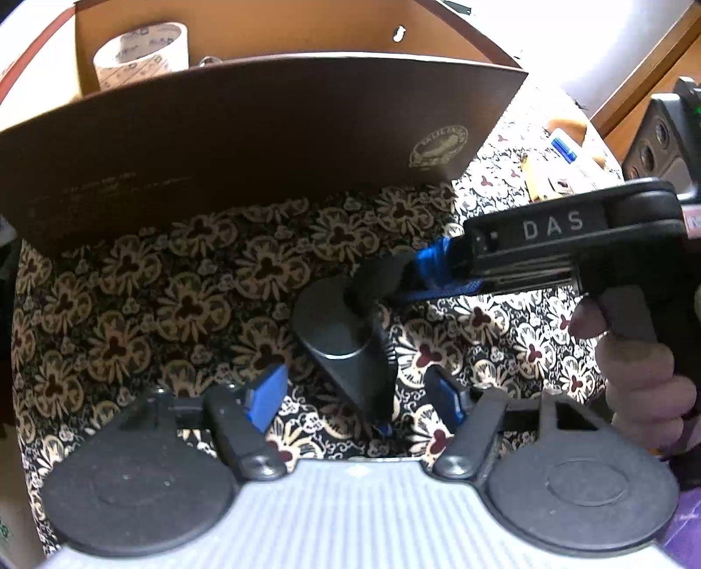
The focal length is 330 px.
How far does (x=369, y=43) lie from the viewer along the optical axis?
0.890 feet

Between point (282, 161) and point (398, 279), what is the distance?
89mm

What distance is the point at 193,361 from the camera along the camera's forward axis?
159 millimetres

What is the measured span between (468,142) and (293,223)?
0.434 feet

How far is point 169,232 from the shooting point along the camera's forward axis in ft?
0.599

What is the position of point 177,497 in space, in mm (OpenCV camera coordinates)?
(-34, 39, 44)

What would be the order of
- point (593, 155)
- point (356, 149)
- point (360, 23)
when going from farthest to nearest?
point (593, 155)
point (360, 23)
point (356, 149)

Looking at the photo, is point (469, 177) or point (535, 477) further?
point (469, 177)

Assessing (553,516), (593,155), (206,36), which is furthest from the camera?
(593,155)

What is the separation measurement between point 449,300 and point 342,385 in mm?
99

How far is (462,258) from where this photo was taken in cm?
12.1

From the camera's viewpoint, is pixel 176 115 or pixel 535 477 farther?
pixel 176 115

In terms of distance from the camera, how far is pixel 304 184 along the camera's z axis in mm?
196

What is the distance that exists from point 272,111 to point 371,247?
11.3 centimetres

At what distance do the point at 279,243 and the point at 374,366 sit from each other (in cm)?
9.8

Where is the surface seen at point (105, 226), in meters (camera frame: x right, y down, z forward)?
(-0.156, -0.038, 0.151)

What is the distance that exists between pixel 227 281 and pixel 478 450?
16.3cm

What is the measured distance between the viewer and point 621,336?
11.2 centimetres

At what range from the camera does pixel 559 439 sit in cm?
6.2

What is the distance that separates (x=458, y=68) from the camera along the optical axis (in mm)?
128

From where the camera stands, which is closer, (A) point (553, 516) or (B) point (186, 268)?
(A) point (553, 516)

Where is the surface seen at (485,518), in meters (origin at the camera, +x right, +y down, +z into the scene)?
(0.022, 0.041, 0.044)

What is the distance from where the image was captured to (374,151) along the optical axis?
7.14 inches
